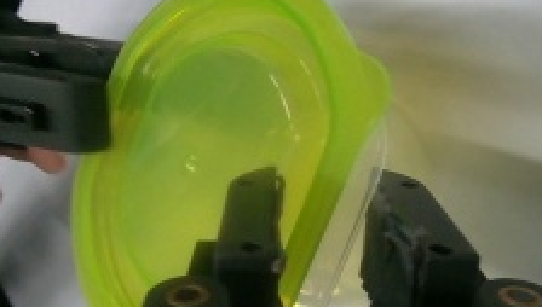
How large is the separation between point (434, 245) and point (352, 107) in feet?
0.091

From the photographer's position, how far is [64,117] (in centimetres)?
15.5

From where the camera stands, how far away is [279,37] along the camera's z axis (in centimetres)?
11.4

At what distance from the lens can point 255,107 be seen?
12.1 cm

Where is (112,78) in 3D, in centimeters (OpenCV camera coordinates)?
(-5.0, -2.3, 16.7)

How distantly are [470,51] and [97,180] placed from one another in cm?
11.9

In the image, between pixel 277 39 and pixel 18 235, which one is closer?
pixel 277 39

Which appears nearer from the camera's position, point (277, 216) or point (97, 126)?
point (277, 216)

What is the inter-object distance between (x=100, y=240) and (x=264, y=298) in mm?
100

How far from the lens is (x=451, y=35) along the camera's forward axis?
0.534 ft

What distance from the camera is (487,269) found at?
0.134 meters

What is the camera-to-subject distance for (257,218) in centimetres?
8.4

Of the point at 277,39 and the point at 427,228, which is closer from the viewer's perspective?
the point at 427,228

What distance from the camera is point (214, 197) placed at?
12.9cm

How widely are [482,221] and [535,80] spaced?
0.130 feet

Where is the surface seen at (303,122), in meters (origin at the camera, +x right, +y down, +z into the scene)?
(0.006, -0.006, 0.104)

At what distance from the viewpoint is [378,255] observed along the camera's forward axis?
0.284 ft

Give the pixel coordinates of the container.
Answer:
(218, 93)
